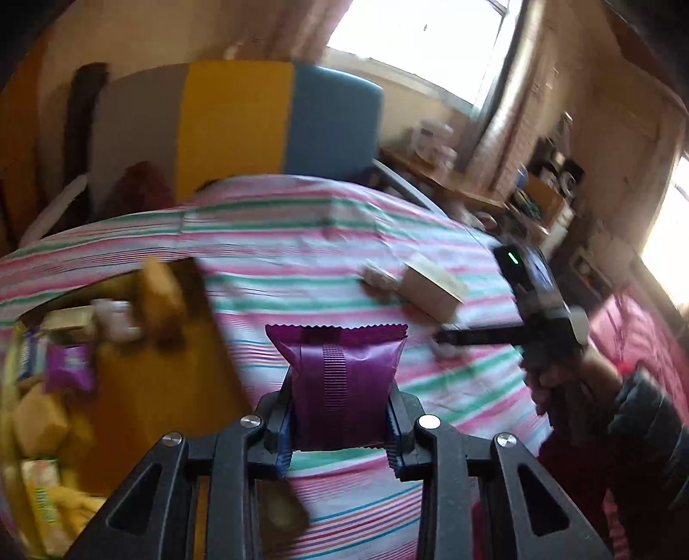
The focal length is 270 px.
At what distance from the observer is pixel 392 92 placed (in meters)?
1.022

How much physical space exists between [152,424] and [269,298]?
202 mm

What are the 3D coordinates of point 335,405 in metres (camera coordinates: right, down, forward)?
(-0.001, 0.036, 0.086)

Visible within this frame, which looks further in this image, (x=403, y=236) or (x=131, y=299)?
(x=403, y=236)

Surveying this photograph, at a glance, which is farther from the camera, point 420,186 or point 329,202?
point 420,186

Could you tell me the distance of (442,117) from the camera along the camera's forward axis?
1.205m

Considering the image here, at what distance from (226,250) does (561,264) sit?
2747 millimetres

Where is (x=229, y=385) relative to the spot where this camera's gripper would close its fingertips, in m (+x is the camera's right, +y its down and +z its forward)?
(-0.102, 0.045, 0.094)

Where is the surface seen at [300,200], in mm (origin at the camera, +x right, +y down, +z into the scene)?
(-69, -182, 453)

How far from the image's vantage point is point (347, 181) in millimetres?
967

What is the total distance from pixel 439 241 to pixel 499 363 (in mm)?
325

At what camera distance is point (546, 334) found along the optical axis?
0.568 ft

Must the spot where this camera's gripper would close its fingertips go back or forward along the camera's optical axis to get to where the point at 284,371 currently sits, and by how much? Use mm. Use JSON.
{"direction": "forward", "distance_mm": 122}

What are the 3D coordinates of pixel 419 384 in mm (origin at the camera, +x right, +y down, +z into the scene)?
(92, 96, 283)

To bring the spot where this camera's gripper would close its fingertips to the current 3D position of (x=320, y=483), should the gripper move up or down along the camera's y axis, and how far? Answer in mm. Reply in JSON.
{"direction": "down", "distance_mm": 116}

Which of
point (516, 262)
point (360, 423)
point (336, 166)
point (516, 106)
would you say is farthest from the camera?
point (516, 106)

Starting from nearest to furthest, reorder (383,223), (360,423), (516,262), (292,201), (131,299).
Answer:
(360,423)
(516,262)
(131,299)
(292,201)
(383,223)

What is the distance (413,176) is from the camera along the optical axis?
3.331 ft

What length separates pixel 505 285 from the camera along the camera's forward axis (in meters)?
0.514

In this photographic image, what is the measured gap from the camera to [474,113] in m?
1.208

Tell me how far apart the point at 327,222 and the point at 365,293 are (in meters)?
0.164

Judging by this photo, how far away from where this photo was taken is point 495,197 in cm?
141.1

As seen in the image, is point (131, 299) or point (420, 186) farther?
point (420, 186)

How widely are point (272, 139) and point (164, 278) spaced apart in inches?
30.87

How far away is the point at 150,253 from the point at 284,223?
9.16 inches

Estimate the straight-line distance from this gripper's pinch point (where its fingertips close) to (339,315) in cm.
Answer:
20.3

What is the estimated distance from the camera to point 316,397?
0.281ft
